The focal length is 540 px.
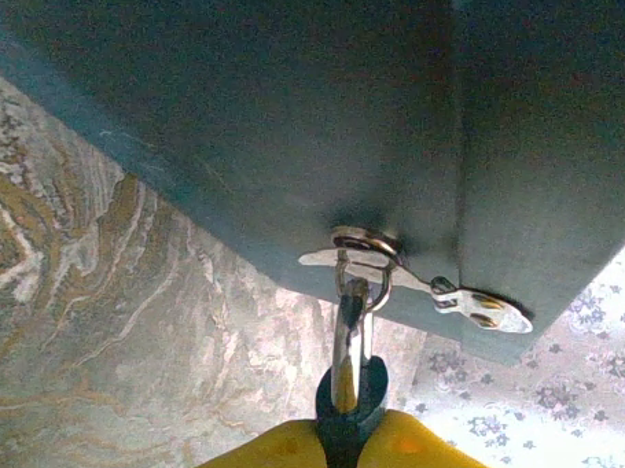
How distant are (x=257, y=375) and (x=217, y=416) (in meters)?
0.023

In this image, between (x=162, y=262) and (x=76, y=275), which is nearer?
(x=76, y=275)

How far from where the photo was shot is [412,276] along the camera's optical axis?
0.352 ft

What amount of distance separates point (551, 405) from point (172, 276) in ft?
2.008

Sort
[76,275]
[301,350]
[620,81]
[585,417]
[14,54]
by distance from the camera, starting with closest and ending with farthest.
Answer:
1. [620,81]
2. [14,54]
3. [76,275]
4. [301,350]
5. [585,417]

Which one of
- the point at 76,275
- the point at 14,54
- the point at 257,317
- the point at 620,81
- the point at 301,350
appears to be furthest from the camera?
the point at 301,350

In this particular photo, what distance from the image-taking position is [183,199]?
106 mm

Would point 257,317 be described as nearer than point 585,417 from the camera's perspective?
Yes

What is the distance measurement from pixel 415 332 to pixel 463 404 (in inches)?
7.33

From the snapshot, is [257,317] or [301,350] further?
[301,350]

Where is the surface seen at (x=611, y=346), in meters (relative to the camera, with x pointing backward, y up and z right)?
(-0.601, -0.130, 0.345)

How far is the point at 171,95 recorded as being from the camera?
68 millimetres

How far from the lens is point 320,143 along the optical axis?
6.9cm

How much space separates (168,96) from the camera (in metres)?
0.069

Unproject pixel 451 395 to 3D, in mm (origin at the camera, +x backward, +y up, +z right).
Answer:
(-645, -198, 169)

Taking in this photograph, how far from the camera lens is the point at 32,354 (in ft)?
0.283

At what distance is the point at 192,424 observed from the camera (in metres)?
0.142

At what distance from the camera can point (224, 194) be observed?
0.097 metres

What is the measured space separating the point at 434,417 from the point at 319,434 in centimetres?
61.4

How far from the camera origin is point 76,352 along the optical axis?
0.095 metres

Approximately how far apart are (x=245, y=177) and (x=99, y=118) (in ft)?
0.075

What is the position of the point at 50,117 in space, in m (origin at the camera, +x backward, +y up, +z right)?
(-0.079, 0.017, -0.038)

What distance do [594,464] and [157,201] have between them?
650 mm
